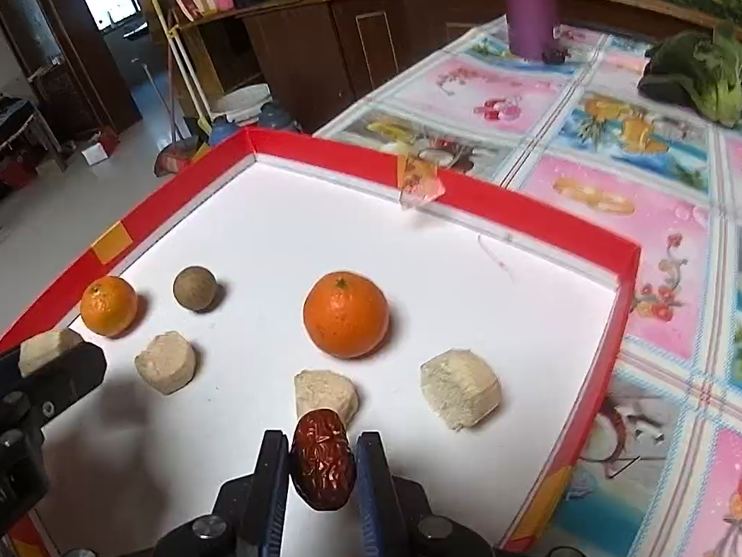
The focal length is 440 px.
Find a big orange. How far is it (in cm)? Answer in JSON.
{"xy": [344, 307], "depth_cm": 15.6}
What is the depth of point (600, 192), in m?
0.21
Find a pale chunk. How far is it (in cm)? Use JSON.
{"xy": [458, 383], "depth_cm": 13.4}
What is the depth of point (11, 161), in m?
2.84
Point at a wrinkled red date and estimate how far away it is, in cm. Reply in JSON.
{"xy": [320, 463], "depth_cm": 11.4}
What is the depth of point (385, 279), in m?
0.20
